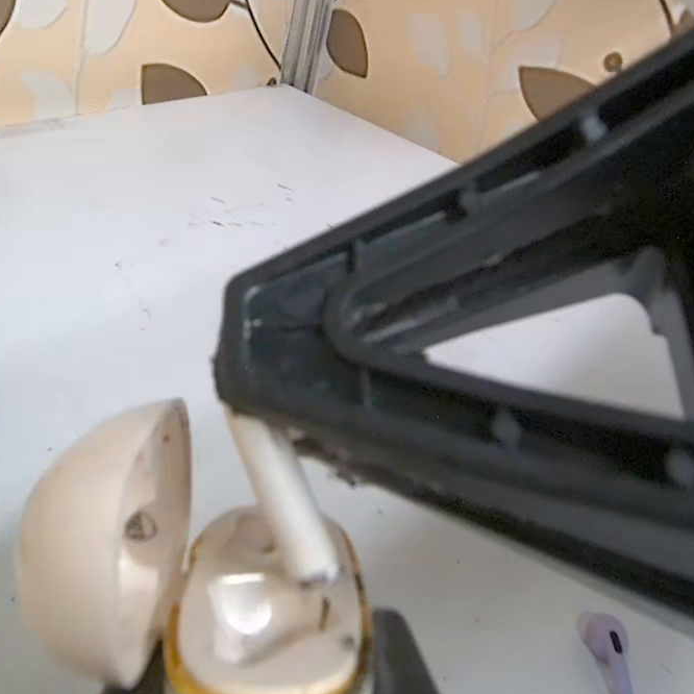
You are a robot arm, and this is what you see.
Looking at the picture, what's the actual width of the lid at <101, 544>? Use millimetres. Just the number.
18

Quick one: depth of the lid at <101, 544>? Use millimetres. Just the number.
73

